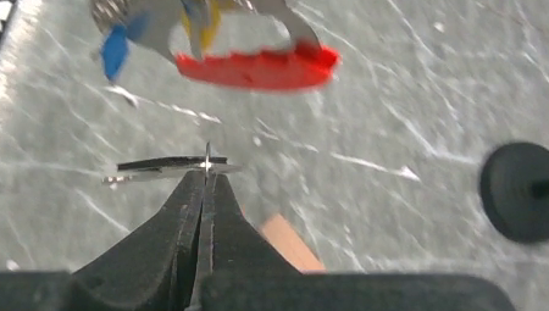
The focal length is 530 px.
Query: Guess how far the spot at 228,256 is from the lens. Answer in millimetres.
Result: 88
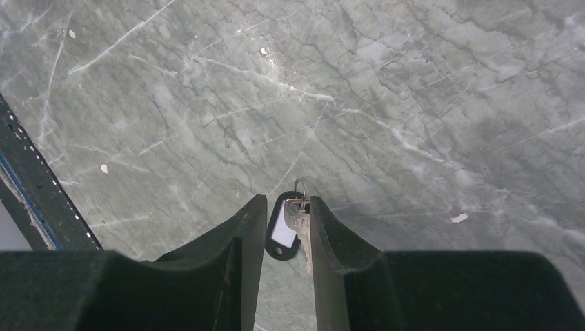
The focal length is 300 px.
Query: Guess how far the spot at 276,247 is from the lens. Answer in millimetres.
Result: 189
